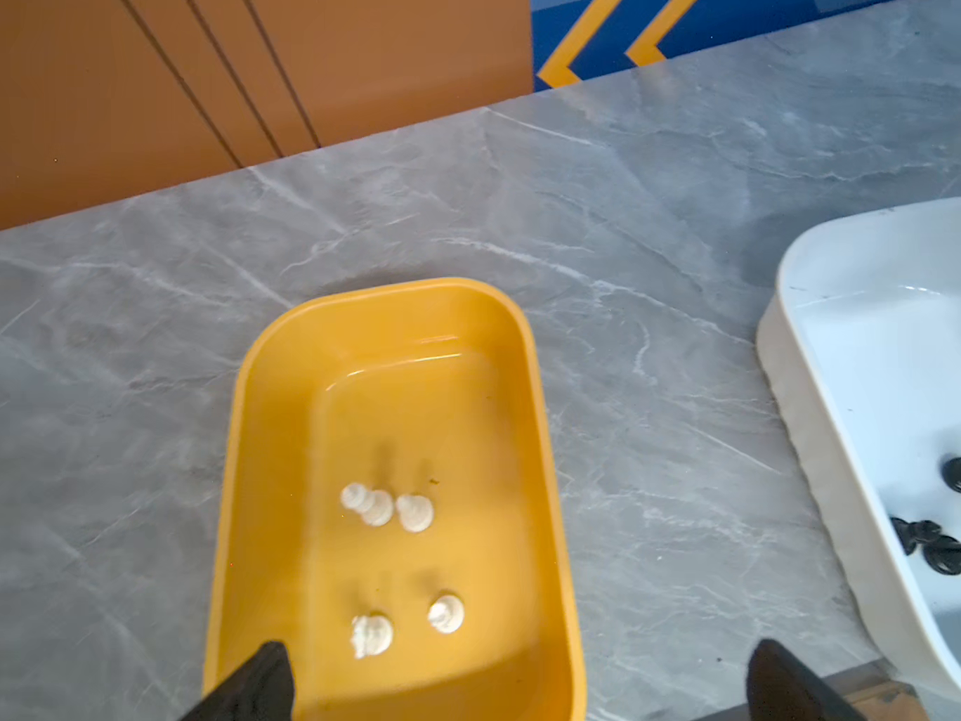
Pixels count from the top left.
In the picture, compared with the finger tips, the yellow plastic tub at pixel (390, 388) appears higher.
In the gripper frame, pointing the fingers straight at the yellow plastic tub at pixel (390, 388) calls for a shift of 0.08 m left and 0.05 m down.
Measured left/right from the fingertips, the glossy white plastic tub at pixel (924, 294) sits 0.28 m right.
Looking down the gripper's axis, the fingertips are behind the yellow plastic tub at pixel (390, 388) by 0.23 m.
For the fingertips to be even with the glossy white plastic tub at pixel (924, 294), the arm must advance 0.25 m.
